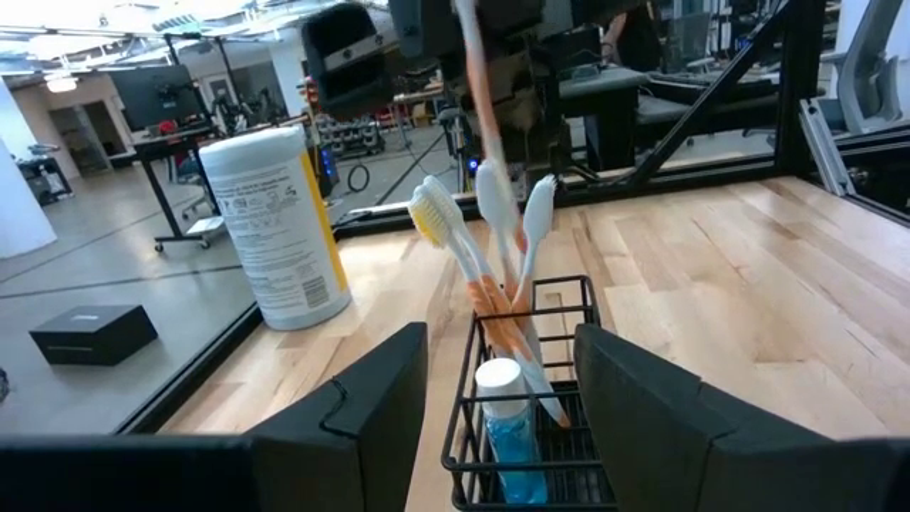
Query: What's the distance between the gripper's fingertips and the teal tube near (501, 425) (inches)? Leave out the unit.
Result: 5.5
